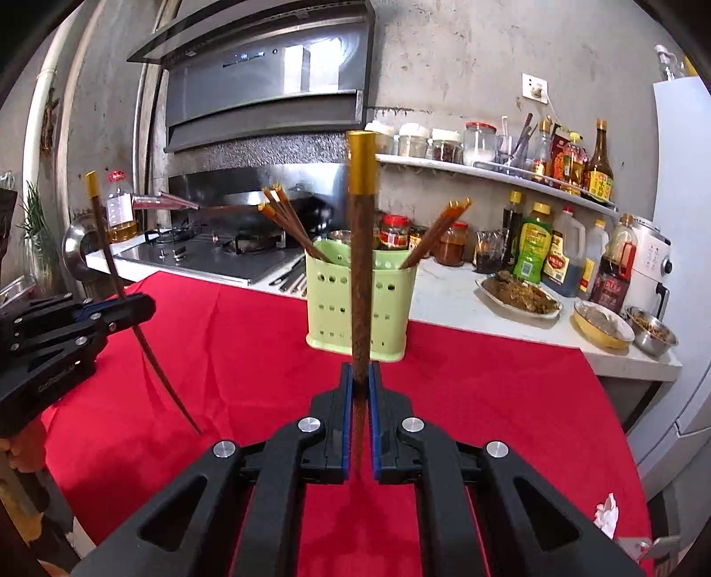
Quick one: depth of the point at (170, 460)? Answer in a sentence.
The camera sees the point at (170, 460) at a depth of 19.0 cm.
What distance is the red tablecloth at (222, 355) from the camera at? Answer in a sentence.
The camera is separated from the red tablecloth at (222, 355) by 34.5 cm.
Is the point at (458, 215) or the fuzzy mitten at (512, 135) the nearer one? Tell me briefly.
This photo doesn't show any fuzzy mitten.
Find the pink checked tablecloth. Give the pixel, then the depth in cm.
I don't see a pink checked tablecloth.
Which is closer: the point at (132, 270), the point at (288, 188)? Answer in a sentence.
The point at (132, 270) and the point at (288, 188) differ in depth, and the closer of them is the point at (132, 270).
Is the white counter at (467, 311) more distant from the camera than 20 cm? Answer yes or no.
yes
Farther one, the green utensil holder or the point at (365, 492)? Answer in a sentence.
Of the green utensil holder and the point at (365, 492), the camera is farther from the green utensil holder.
